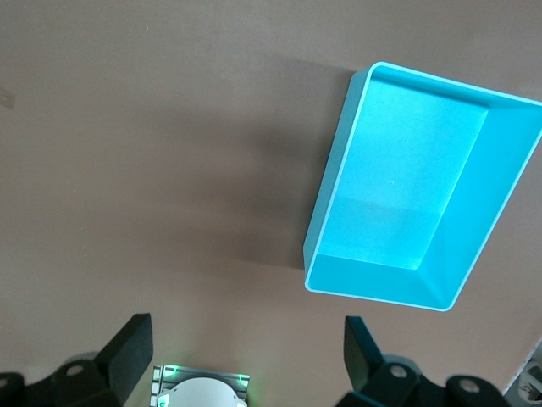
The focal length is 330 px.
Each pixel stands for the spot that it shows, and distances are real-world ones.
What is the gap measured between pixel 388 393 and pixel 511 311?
28.70 inches

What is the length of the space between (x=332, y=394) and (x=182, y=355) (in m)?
0.339

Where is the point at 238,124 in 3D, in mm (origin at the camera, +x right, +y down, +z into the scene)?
(-51, -119, 486)

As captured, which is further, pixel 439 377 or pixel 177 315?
pixel 439 377

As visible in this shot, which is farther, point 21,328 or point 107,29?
point 21,328

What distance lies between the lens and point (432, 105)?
48.8 cm

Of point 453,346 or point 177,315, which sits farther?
point 453,346

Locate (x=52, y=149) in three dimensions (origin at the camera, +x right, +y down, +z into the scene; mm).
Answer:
(-331, -83, 487)

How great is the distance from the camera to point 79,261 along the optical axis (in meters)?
0.561

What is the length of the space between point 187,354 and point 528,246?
67.8 centimetres

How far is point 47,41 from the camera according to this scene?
433 millimetres

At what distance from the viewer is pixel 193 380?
658 mm

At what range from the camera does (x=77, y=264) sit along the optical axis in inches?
22.15

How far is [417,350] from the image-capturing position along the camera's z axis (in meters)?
0.678

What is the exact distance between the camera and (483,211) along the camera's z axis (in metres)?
0.475

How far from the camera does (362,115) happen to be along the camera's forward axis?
48.9cm

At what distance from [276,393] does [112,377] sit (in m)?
0.693
